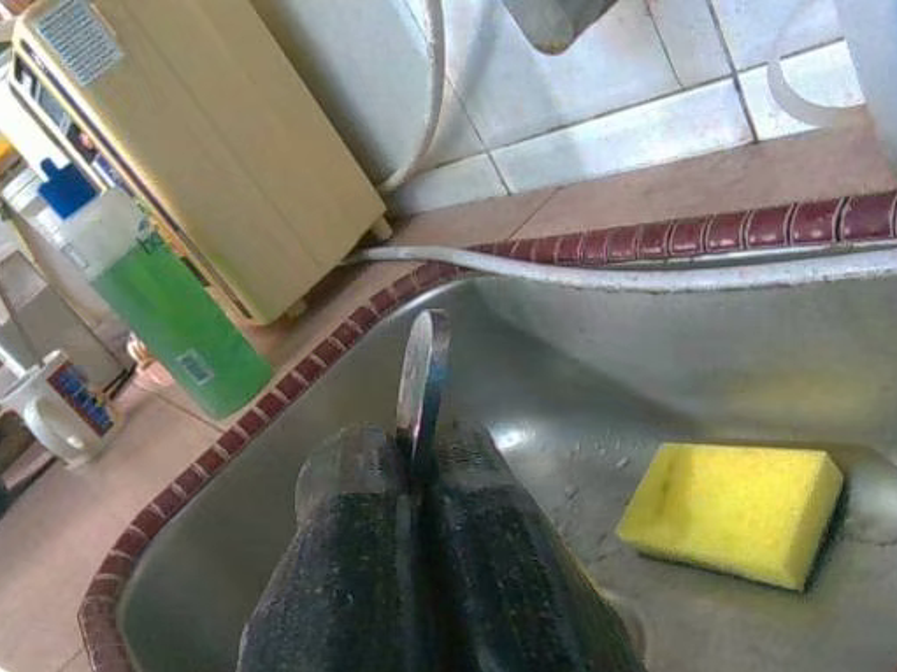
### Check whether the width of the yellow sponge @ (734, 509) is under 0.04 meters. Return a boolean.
false

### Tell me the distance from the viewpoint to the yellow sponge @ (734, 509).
35.6 centimeters

